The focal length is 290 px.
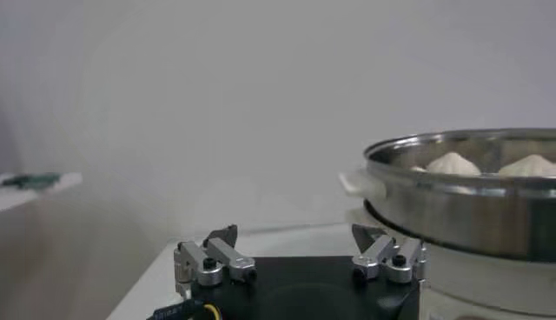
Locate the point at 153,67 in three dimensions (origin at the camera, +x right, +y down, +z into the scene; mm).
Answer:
(-274, -214, 627)

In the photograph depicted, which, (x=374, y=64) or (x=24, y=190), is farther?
(x=374, y=64)

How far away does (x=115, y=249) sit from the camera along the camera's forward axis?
717mm

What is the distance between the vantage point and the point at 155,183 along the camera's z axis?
680 millimetres

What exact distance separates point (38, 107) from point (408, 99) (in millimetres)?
838

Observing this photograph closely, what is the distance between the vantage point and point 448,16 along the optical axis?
587 millimetres

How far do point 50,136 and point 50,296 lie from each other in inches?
16.67

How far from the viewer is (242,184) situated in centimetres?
67.4

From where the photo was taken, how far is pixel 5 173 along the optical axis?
684mm

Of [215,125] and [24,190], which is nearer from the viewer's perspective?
[24,190]

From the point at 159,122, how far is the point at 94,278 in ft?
1.48

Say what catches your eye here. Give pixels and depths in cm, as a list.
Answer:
- steamer [486, 210]: 24.2 cm

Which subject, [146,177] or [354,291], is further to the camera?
[146,177]

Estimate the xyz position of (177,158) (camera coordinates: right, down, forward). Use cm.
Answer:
(-23.4, -1.4, 66.6)

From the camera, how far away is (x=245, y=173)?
66.9 cm

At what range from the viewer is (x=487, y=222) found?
0.24 meters

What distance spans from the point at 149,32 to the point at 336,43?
15.79 inches

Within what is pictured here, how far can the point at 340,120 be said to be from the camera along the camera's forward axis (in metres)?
0.64
